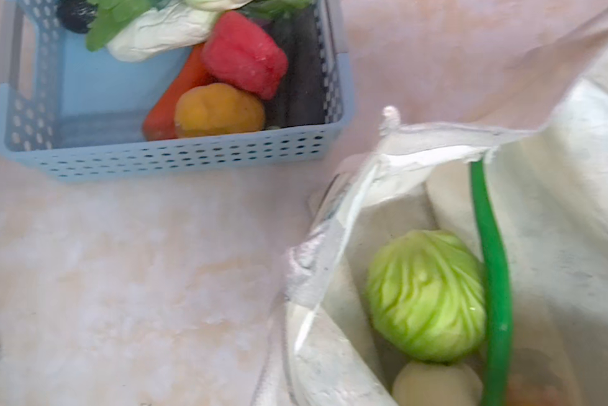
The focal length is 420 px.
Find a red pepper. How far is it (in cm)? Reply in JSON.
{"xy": [246, 55], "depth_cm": 36.1}
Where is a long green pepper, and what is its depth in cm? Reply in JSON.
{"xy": [498, 319], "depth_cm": 29.6}
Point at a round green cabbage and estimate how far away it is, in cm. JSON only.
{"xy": [426, 296], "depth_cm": 29.9}
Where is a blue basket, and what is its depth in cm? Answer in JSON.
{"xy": [184, 157], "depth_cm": 36.6}
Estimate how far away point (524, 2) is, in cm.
46.6
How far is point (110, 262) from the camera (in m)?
0.39
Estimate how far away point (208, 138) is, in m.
0.33
